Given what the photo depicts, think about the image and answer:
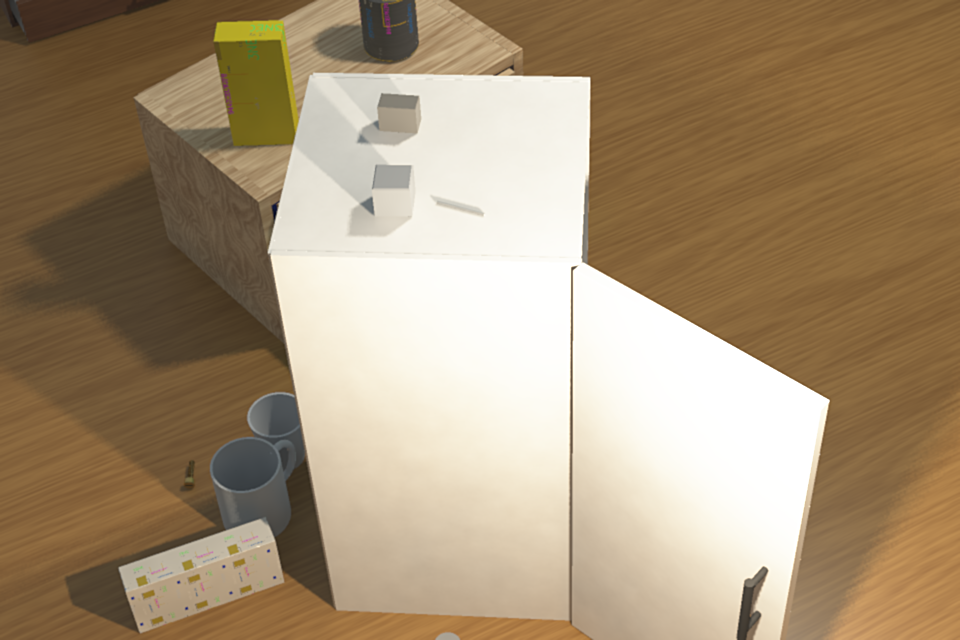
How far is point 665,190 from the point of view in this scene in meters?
2.566

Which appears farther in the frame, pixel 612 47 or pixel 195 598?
pixel 612 47

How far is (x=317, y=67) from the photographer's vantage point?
236.0 cm

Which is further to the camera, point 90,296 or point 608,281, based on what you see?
point 90,296

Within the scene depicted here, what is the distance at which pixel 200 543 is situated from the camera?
6.621 ft

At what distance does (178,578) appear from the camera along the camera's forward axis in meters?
1.993

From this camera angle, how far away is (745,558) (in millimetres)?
1661

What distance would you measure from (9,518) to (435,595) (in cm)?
60.2

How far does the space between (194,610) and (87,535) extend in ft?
0.667

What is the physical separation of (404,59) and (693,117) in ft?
1.856

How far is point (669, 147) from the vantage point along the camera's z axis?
2637 mm

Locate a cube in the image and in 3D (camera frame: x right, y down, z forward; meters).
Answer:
(393, 190), at (-0.085, -0.128, 1.600)

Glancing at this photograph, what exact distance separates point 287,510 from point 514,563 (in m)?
0.352

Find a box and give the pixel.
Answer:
(202,574)

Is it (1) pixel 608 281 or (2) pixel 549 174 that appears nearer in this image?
(1) pixel 608 281

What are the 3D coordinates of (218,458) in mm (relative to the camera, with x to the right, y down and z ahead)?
(-339, 179, 2101)

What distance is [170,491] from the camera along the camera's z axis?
2.192m

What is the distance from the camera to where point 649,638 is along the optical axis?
6.243 ft

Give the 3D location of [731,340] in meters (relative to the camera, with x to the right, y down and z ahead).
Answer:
(0.363, 0.030, 2.341)
